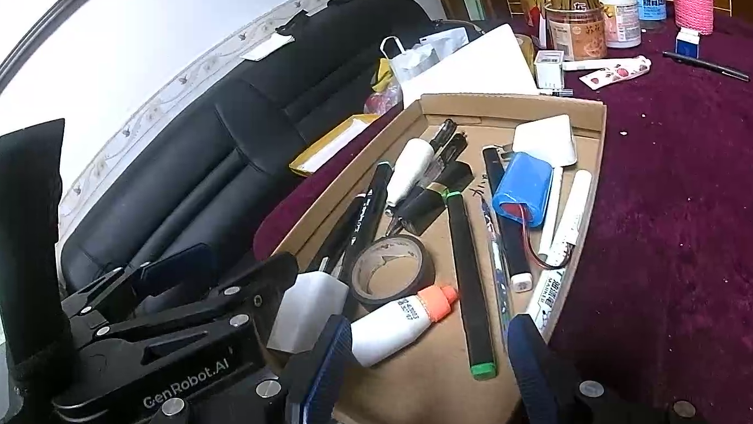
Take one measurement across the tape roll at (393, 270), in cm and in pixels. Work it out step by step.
True size ≈ 5.8 cm
Opposite edges: (350, 283), (430, 253)
Apparent size = sqrt((430 - 350)^2 + (283 - 253)^2) = 85 px
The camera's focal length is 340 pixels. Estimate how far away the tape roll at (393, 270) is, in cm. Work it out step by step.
Depth = focal length * true size / apparent size = 340 * 5.8 / 85 = 23.2 cm
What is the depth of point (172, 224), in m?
0.851
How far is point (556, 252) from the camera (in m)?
0.196
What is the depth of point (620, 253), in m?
0.201
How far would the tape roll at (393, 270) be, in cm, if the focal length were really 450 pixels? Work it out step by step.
Depth = focal length * true size / apparent size = 450 * 5.8 / 85 = 30.7 cm
